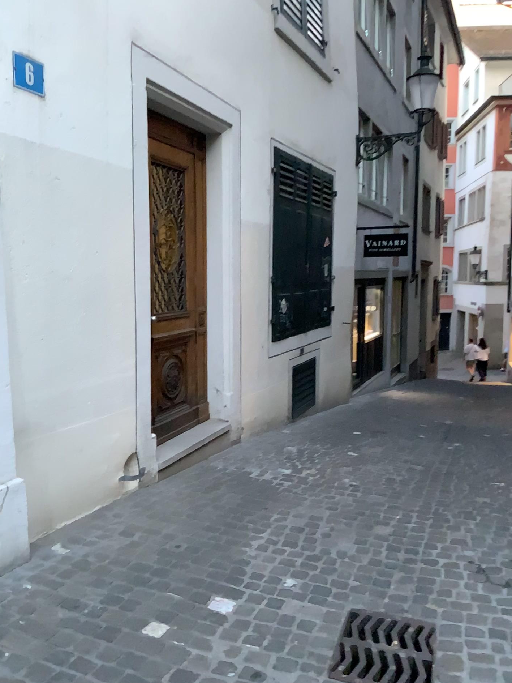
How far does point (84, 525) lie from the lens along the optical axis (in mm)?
3287

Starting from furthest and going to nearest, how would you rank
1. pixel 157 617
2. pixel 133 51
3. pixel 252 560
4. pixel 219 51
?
pixel 219 51 → pixel 133 51 → pixel 252 560 → pixel 157 617

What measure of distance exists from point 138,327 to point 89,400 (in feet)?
1.97

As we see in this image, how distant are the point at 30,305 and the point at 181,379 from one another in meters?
2.09

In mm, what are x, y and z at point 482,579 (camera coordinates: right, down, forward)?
(1107, 1162, 2845)

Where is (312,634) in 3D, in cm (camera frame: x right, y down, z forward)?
(23, 121, 241)

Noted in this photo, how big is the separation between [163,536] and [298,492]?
45.3 inches

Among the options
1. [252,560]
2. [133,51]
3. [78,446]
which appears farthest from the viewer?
[133,51]

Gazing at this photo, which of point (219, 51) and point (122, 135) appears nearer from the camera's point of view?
point (122, 135)

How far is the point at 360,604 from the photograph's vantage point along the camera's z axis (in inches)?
104

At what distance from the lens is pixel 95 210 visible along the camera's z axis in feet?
10.9

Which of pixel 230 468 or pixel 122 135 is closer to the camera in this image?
pixel 122 135

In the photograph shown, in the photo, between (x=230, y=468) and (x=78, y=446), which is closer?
(x=78, y=446)

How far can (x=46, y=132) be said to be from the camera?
2.92m

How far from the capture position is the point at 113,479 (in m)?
3.71

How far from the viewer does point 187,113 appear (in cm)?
437

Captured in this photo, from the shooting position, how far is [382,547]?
3.21 m

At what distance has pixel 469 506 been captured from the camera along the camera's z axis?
3907 mm

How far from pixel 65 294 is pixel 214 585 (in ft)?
5.50

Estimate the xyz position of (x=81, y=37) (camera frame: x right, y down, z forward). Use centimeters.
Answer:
(-94, -165, 312)

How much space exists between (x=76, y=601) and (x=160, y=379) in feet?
7.06

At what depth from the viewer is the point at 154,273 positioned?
4.38m

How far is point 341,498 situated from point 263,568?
3.90 ft
